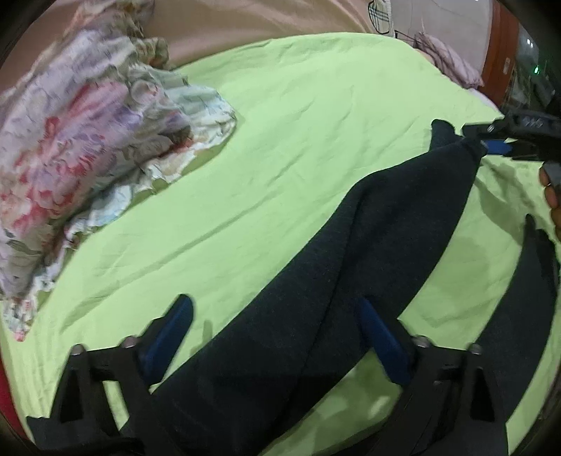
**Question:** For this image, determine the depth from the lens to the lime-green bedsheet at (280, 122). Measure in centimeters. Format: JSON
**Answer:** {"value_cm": 20.3}

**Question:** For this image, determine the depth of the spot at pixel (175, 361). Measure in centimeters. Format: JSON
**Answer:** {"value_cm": 11.9}

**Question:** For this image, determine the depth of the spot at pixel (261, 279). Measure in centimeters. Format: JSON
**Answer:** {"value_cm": 14.4}

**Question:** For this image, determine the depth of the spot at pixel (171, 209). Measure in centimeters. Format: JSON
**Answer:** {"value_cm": 17.0}

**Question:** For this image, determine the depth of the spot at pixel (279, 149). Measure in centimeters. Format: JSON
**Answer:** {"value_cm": 19.0}

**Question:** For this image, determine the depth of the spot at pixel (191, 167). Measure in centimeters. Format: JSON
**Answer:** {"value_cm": 18.6}

